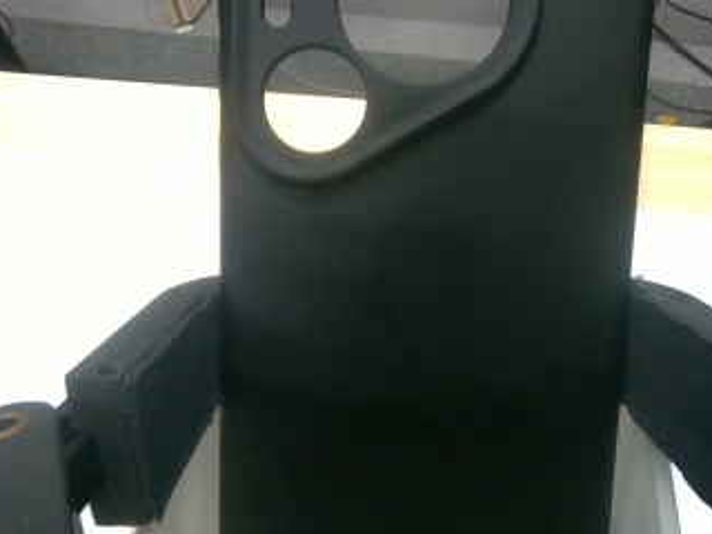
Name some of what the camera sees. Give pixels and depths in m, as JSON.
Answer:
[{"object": "black phone case", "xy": [428, 277], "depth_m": 0.082}]

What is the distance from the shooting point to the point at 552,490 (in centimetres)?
8.4

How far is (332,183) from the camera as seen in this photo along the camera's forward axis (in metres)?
0.081

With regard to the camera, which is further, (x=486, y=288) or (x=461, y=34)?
(x=461, y=34)

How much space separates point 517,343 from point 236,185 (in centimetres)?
5.5

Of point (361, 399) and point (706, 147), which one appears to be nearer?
point (361, 399)

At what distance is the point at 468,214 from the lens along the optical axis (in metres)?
0.080

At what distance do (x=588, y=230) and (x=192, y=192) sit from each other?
23.4cm

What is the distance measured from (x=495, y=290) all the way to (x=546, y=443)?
0.029 meters

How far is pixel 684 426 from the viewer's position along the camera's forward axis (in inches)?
2.82

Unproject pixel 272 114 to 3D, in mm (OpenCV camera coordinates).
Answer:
(-56, -104, 331)

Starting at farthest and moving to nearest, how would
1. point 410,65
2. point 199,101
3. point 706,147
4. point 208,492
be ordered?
point 410,65 → point 199,101 → point 706,147 → point 208,492

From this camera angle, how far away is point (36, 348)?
0.223 metres

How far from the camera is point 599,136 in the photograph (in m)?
0.078

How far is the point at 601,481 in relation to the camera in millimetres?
84

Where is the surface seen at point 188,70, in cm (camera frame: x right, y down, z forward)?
(-50.3, -59.3, 147.0)

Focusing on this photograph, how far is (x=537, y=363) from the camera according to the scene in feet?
0.270

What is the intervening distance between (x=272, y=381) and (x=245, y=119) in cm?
4.5
